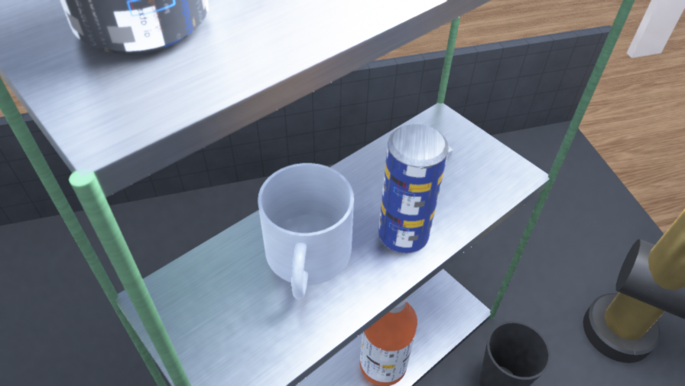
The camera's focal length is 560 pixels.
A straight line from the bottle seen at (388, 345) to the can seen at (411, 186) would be 11 in long.
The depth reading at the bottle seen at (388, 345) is 28 in.
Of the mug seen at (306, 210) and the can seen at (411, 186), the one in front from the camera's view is the can.
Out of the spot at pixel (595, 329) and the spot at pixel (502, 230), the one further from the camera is the spot at pixel (502, 230).
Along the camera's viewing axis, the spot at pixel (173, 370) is 13 in out.
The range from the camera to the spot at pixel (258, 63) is 10 in.
